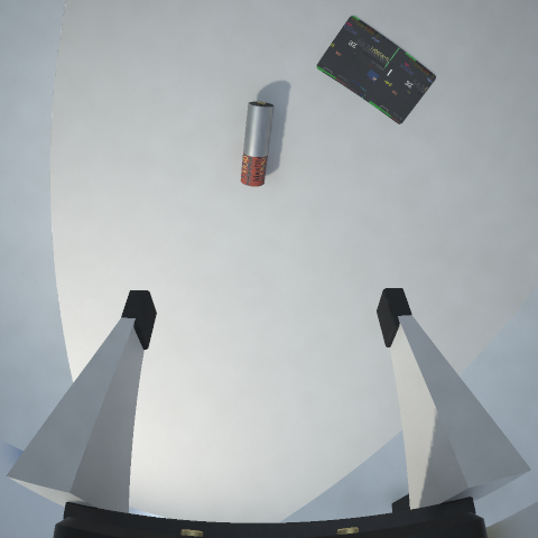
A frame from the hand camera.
Q: how much further forward from the jaw tips to the card
(in inches) Round it.
A: 8 in
Q: What lateral correction lines the TCP up with the card (inches)? Round it.
A: 3 in right
Q: Does the battery lie closer than 3 in to the tips of the claw?
A: No
Q: Estimate the left/right move needed to align the gripper with the point at (511, 148). (in inches) Round it.
A: 9 in right
Q: the point at (532, 276) less than 40 in from the end effector fingertips
A: Yes
Q: Teleop check — nudging the hand 4.5 in forward, would it still be short of the point at (511, 148)?
A: Yes
